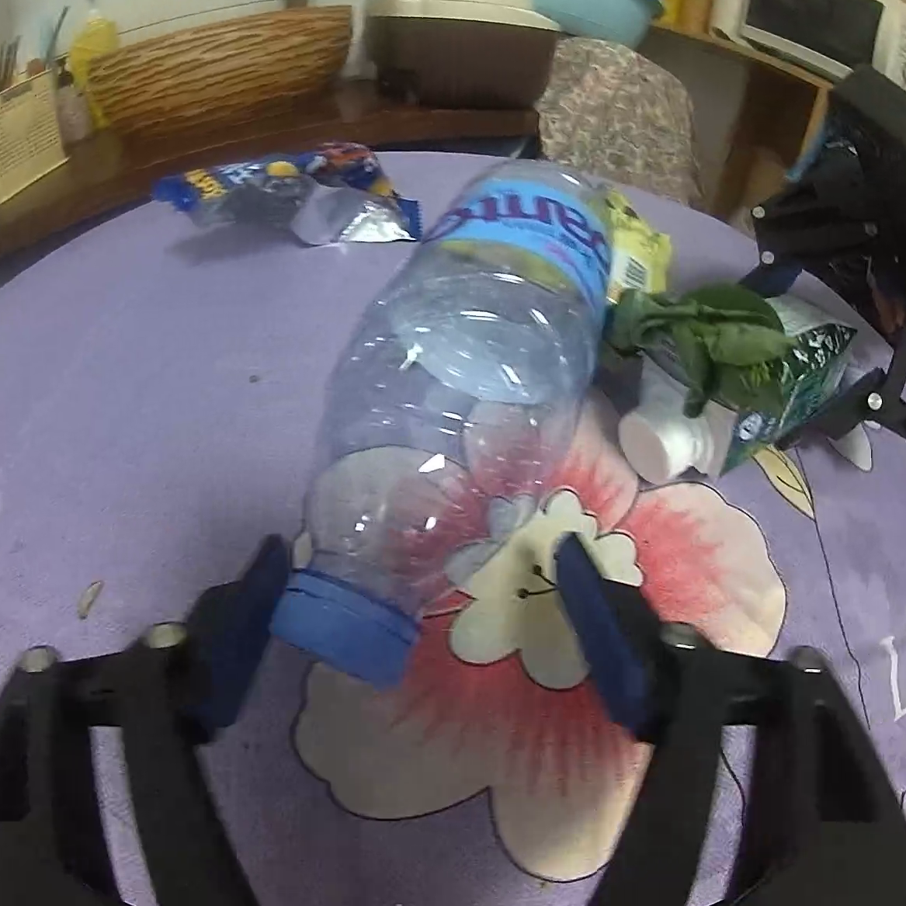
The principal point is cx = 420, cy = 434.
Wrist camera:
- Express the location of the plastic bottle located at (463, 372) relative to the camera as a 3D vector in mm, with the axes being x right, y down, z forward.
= (9, -10, 99)
